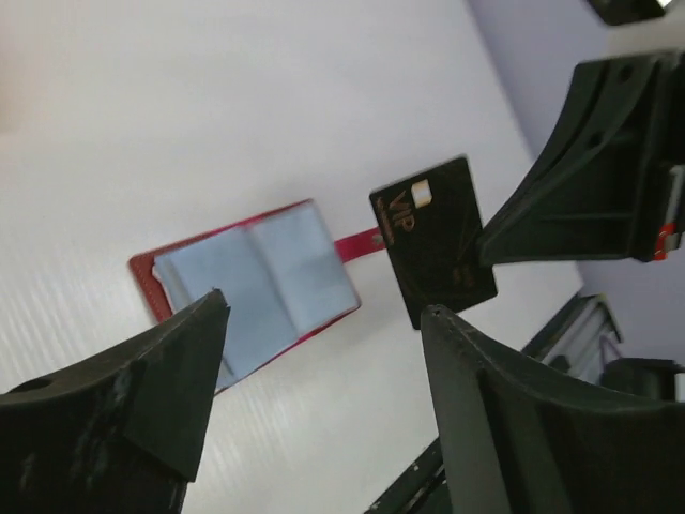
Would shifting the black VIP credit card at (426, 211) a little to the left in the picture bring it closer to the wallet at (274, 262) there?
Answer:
yes
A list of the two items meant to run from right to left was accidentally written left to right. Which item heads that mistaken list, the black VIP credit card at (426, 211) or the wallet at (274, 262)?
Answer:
the wallet
